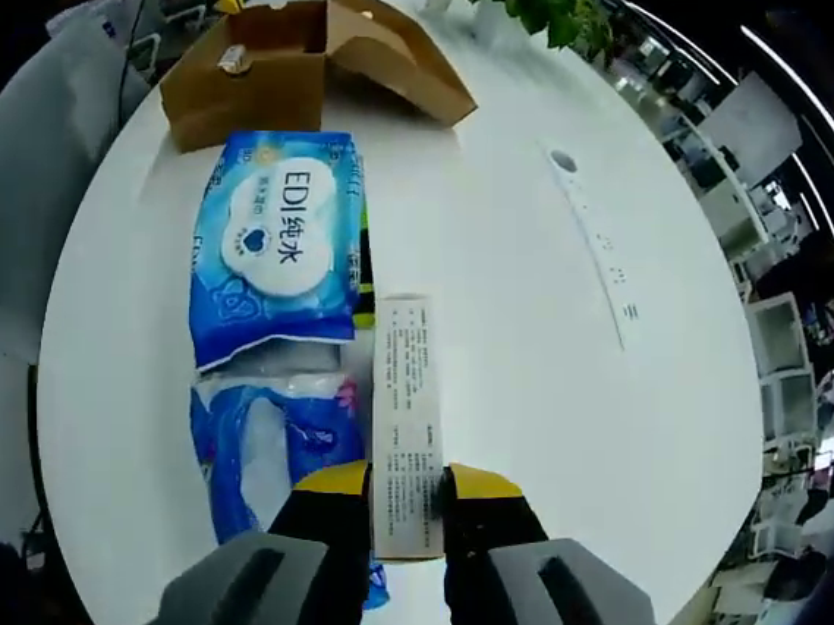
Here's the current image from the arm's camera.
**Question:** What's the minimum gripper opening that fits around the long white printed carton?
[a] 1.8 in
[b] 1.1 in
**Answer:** [b]

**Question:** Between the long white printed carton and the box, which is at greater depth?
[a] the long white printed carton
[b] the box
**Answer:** [b]

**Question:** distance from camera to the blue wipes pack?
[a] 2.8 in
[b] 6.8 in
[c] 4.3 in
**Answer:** [b]

